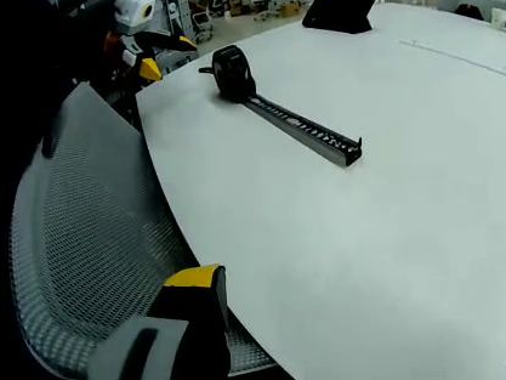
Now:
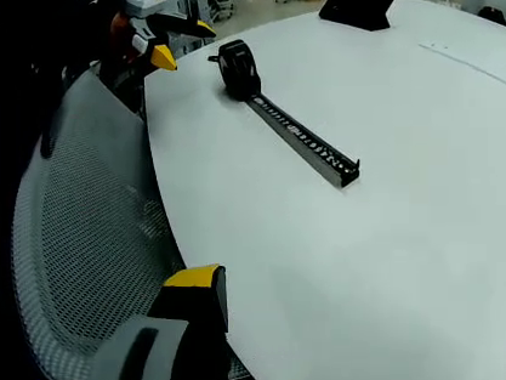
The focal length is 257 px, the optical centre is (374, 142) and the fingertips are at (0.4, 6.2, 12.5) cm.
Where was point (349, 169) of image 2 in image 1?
[352, 148]
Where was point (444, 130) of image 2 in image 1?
[436, 112]
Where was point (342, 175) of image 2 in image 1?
[346, 154]
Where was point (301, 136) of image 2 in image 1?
[301, 126]
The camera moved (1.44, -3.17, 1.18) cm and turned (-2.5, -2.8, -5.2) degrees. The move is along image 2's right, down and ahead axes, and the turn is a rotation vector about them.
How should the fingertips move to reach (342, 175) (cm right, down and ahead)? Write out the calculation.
Match in image 1: (346, 154)
Lens distortion: small
Corrected for the turn = (346, 154) rotated by (2.5, 2.8, 5.2) degrees = (358, 141)
Disparity in y = 141 - 175 = -34 px
Pixels from centre = 141 - 142 = -1 px
Depth = (focal length × move down - pixels from centre × move ahead) / disparity = (257 × (-3.17) - (-1) × 1.18) / (-34) = (-814.69 - (-1.18)) / (-34) = -813.51 / (-34) = 23.9 cm
Right of the camera = (x - centre x) × depth / focal length = (342 - 374) × 23.9 / 257 = -3.0 cm
Down from the camera = (y - centre y) × depth / focal length = (175 - 142) × 23.9 / 257 = 3.1 cm
From the fingertips = (right, down, depth) - fingertips = (-3.0, 3.1, 23.9) - (0.4, 6.2, 12.5) = (-3.4, -3.1, 11.4) cm
Between the fingers? no
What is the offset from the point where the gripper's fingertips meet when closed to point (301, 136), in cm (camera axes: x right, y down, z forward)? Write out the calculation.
Match in image 1: (301, 126)
Lens distortion: small
Corrected for the turn = (301, 126) rotated by (2.5, 2.8, 5.2) degrees = (316, 109)
Disparity in y = 109 - 136 = -27 px
Pixels from centre = 109 - 142 = -33 px
Depth = (focal length × move down - pixels from centre × move ahead) / disparity = (257 × (-3.17) - (-33) × 1.18) / (-27) = (-814.69 - (-38.94)) / (-27) = -775.75 / (-27) = 28.7 cm
Right of the camera ≈ -8.3 cm
Down from the camera ≈ -0.7 cm
From the fingertips = (right, down, depth) - fingertips = (-8.3, -0.7, 28.7) - (0.4, 6.2, 12.5) = (-8.7, -6.9, 16.2) cm
Between the fingers? no
